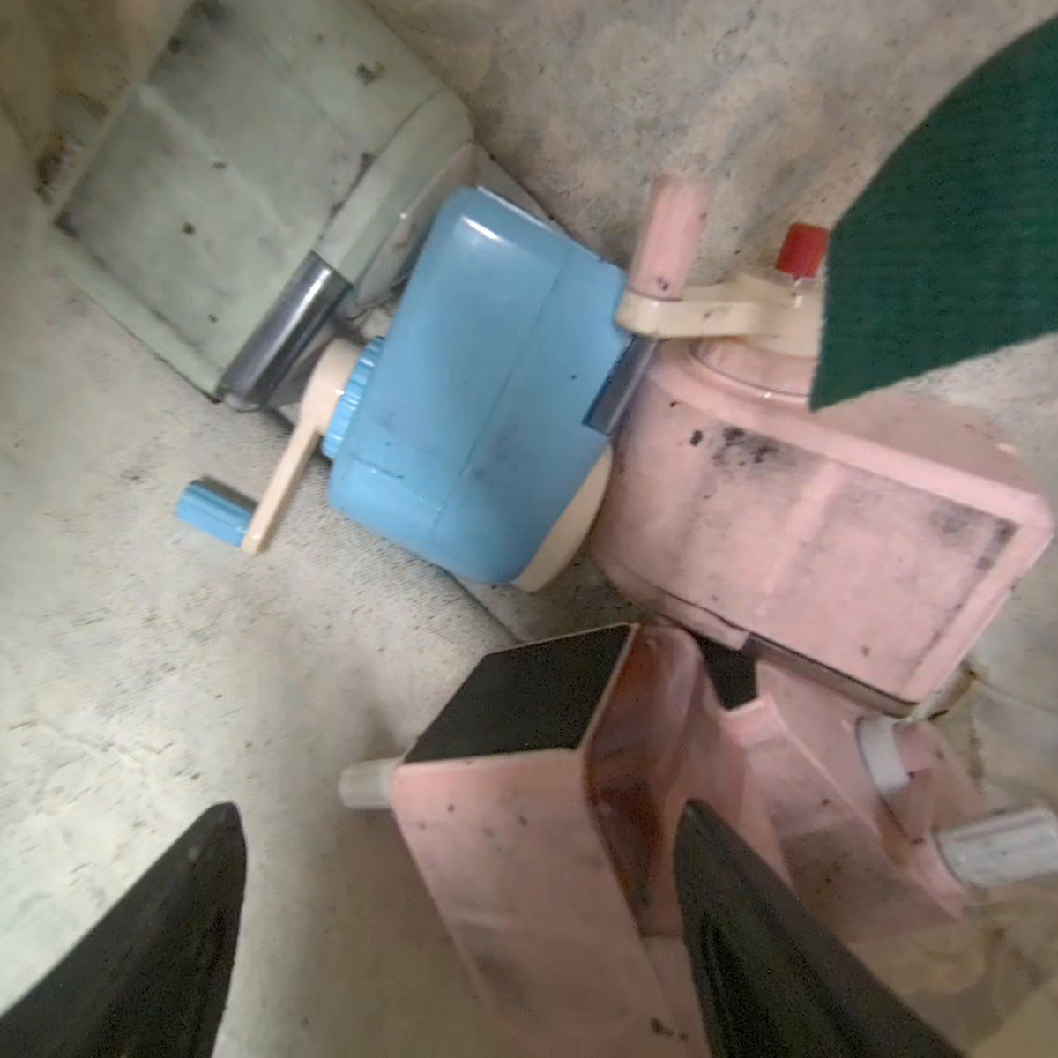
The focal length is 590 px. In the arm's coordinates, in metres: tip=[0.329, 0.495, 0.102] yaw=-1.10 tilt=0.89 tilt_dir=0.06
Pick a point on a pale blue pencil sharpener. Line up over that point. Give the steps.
Pale blue pencil sharpener: pixel (473, 468)
Going straight down, the gripper lands at: (386, 823)
Offset right in the image: about 0.011 m
Offset up in the image: about 0.073 m
Image right, in the arm's axes = (cos(yaw), sin(yaw)) = (cos(-1.10), sin(-1.10)) = (0.454, -0.891)
Image up, in the arm's axes = (-sin(yaw), cos(yaw)) = (0.891, 0.454)
Move = offset right * image right + offset up * image up = 0.011 * (0.454, -0.891) + 0.073 * (0.891, 0.454) = (0.070, 0.023) m
New position = tip + move = (0.329, 0.495) + (0.070, 0.023) = (0.399, 0.518) m
Distance to move = sqrt(0.070^2 + 0.023^2) = 0.074 m
Lined up before the move (within 0.02 m)? 0.074 >= 0.02, so no
